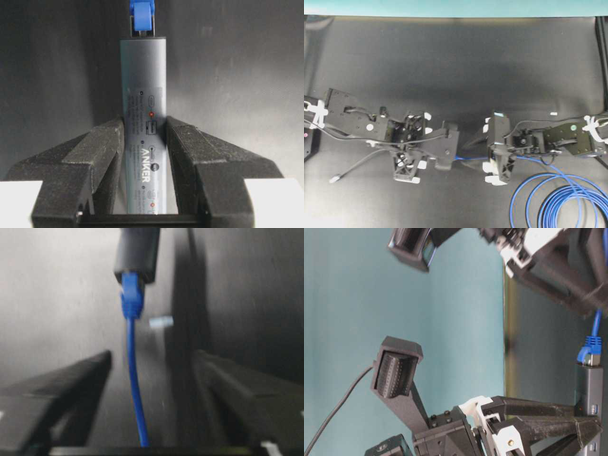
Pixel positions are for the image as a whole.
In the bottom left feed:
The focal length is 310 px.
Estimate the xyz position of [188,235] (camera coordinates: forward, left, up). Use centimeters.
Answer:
(26.7, -3.4, 9.6)

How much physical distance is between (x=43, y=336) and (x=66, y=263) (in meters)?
0.072

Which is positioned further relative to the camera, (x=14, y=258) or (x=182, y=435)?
(x=14, y=258)

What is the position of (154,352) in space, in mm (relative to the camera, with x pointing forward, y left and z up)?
(229, -3, -5)

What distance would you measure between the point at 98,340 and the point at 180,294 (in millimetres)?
74

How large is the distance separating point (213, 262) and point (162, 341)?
0.265 feet

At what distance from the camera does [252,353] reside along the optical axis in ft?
0.718

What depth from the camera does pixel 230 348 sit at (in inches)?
8.74

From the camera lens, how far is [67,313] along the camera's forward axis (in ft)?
0.825

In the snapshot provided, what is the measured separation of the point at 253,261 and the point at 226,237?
0.032 m

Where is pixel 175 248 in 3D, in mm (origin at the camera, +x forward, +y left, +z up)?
(263, -22, 83)

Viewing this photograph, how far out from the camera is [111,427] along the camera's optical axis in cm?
21.1

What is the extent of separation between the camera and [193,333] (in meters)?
0.231

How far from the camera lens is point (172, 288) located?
24.7cm

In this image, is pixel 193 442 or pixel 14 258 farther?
pixel 14 258

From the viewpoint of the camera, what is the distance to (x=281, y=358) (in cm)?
21.5

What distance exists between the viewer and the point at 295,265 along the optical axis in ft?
0.798

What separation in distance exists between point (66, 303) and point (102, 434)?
0.369 ft

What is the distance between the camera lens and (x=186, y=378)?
217 mm

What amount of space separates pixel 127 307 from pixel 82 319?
80 mm
